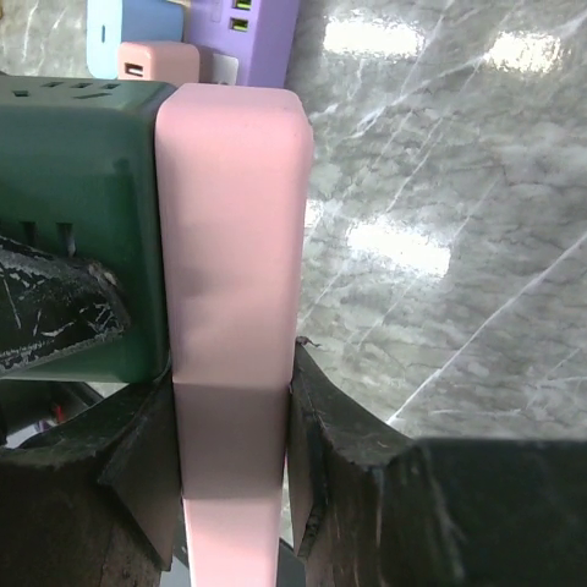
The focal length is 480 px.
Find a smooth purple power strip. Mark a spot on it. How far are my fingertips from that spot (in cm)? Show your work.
Where the fingertips would meet: at (236, 350), depth: about 14.9 cm
Smooth purple power strip: at (259, 48), depth: about 23.9 cm
Forward = object depth - fingertip depth = 23.9 - 14.9 = 9.0 cm
Right of the fingertips: about 0.8 cm
Down from the fingertips: about -14.0 cm
Distance = sqrt(forward^2 + right^2 + down^2) = sqrt(9.0^2 + 0.8^2 + (-14.0)^2) = 16.7 cm
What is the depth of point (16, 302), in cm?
8.8
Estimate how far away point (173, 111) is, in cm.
8.2
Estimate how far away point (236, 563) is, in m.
0.14
